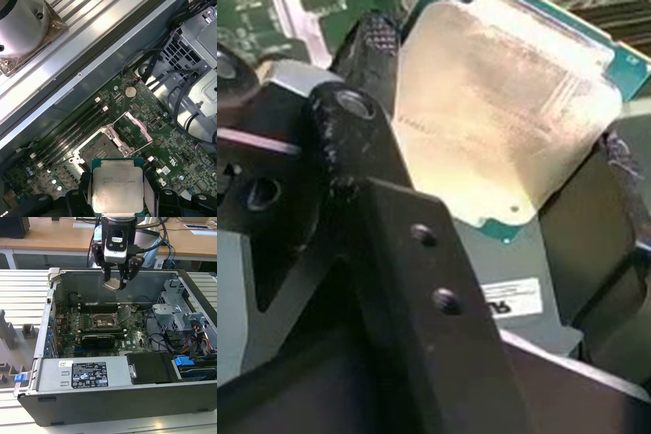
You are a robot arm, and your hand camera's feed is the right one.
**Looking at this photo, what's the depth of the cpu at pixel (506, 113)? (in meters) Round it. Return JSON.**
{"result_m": 0.14}

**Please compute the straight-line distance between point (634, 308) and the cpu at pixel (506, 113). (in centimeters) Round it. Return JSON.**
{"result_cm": 4}

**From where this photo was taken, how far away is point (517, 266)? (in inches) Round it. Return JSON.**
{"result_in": 11}

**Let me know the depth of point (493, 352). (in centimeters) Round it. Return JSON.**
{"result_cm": 8}

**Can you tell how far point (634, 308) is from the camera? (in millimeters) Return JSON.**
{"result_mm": 117}

